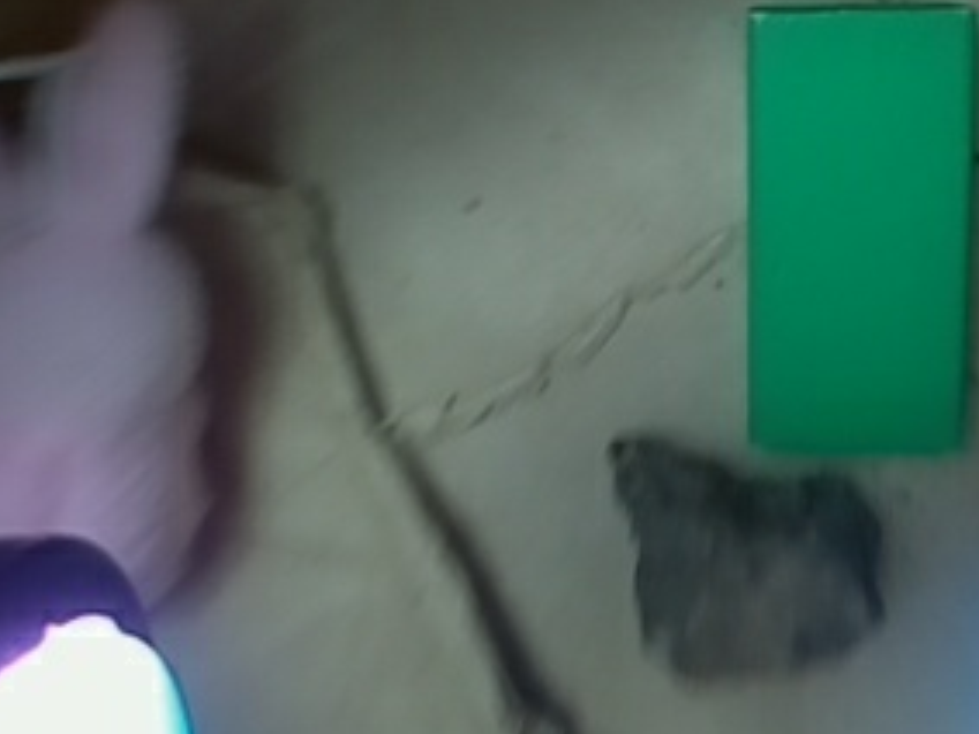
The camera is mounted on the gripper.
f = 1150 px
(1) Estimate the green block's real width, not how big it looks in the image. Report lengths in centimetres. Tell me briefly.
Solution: I'd say 3.0 cm.
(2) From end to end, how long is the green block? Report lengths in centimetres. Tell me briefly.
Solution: It measures roughly 6.1 cm.
